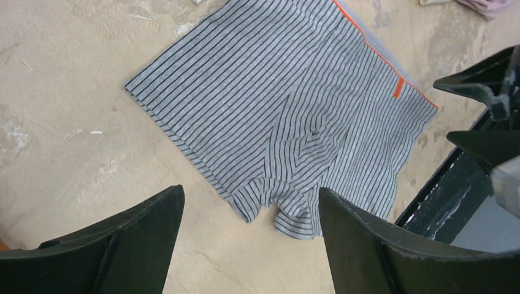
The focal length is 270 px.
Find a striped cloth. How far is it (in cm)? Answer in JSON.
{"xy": [266, 93], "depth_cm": 29.5}
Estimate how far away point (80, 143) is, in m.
0.24
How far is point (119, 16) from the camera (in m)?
0.24
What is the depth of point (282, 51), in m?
0.30
